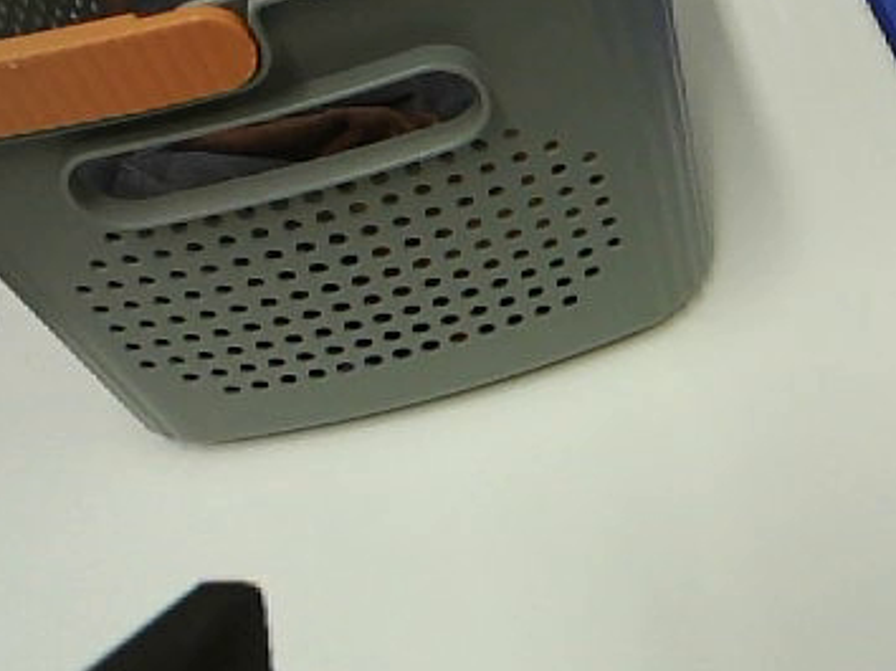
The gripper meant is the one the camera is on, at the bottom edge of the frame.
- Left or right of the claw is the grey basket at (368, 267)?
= left
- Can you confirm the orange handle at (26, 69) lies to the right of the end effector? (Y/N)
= N
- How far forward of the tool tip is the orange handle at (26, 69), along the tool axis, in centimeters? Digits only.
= 21.8
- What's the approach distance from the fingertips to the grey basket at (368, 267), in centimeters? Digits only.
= 28.3
